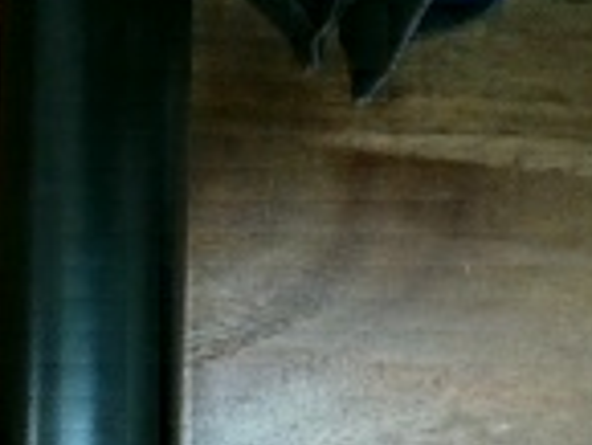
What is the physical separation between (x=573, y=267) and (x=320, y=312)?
0.038 meters

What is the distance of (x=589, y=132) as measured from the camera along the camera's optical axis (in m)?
0.203

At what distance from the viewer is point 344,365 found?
19.5 centimetres

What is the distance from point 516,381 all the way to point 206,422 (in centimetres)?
4.7

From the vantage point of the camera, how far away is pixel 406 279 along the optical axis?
197mm

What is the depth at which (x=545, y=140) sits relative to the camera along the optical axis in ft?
0.662

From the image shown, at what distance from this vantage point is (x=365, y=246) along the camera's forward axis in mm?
197

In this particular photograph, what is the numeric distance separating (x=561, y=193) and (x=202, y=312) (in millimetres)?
57

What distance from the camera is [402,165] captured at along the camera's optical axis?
7.86 inches

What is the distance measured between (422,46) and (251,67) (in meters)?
0.027

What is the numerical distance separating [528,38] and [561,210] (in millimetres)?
27

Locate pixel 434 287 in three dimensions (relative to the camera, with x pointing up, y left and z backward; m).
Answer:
(-0.010, -0.021, -0.197)

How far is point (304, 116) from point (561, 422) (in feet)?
0.197

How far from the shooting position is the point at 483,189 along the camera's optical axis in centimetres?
20.0

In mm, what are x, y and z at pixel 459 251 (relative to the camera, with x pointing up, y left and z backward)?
(-4, -25, -198)

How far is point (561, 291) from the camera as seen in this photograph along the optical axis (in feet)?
0.652

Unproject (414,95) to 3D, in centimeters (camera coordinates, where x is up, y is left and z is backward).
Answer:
(1.9, -1.8, -20.1)

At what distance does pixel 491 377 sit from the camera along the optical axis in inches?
7.72
